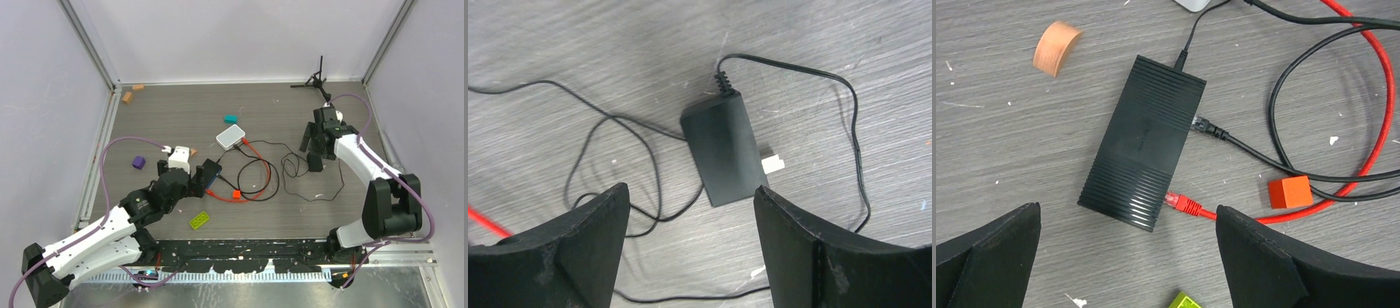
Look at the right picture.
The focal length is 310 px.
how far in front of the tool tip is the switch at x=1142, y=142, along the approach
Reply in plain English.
Projected onto the approach axis, the distance from the fingertips to the switch at x=1142, y=142 comes to 104 millimetres.

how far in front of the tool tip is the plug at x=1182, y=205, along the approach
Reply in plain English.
Projected onto the approach axis, the distance from the fingertips to the plug at x=1182, y=205 comes to 67 millimetres.

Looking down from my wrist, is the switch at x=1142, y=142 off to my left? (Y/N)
N

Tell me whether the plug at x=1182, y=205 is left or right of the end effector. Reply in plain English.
The lateral correction needed for the plug at x=1182, y=205 is to the right.

